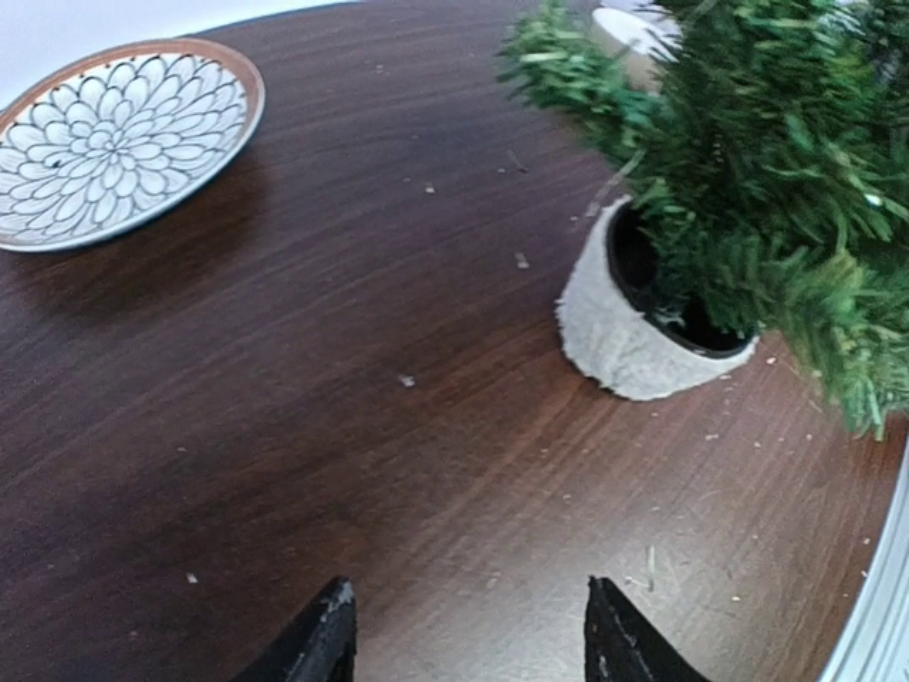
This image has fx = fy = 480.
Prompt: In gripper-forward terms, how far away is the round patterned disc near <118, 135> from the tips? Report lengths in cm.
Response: Still 21.1 centimetres.

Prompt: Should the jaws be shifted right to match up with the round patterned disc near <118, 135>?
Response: No

